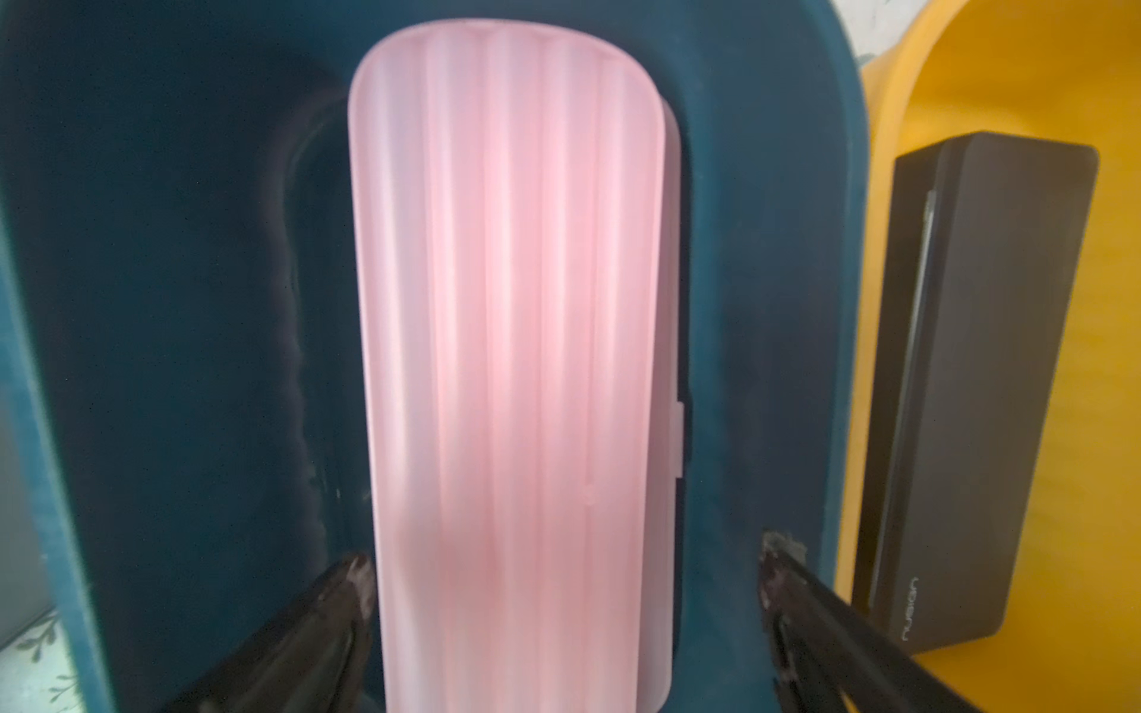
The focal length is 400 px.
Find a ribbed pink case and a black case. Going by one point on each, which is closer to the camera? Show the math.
Ribbed pink case: pixel (513, 346), depth ≈ 10.1 cm
Black case: pixel (976, 383), depth ≈ 15.8 cm
Compare the depths: 10.1 < 15.8
Closer: ribbed pink case
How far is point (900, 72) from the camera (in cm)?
9.2
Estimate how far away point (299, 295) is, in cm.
12.5
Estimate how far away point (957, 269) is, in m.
0.146
